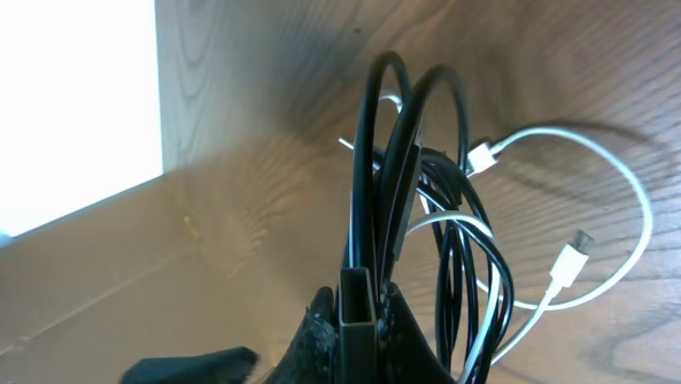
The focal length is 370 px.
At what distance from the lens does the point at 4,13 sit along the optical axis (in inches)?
16.74

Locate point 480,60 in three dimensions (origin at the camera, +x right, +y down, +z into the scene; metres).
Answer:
(0.077, -0.072, 0.202)

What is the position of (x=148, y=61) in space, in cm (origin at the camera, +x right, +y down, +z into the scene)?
(-31.7, -21.6, 61.7)

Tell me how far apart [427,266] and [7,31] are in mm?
548

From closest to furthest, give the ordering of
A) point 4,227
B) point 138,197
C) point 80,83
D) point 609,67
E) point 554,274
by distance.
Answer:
point 609,67 → point 554,274 → point 80,83 → point 4,227 → point 138,197

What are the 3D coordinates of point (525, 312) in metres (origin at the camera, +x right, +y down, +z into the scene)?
(0.129, 0.084, 0.257)

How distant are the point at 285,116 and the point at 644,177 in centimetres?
30.3

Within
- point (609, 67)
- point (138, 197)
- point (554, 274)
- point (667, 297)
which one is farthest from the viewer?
point (138, 197)

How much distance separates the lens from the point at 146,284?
0.939 meters

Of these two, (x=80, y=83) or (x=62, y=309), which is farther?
(x=62, y=309)

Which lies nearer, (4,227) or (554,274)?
(554,274)

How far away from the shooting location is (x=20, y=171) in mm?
685

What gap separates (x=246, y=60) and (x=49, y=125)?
17.55 inches

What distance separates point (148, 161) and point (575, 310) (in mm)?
947

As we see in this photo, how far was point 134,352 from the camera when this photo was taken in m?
0.882

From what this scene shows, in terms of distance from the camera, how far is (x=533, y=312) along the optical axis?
230 millimetres

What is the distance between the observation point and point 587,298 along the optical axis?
0.215 meters

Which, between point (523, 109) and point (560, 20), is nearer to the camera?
point (560, 20)

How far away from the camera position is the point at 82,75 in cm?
56.6

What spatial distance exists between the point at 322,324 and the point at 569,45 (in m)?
0.170

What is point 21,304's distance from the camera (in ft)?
2.719

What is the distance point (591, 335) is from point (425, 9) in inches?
8.69

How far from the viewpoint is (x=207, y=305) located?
38.57 inches
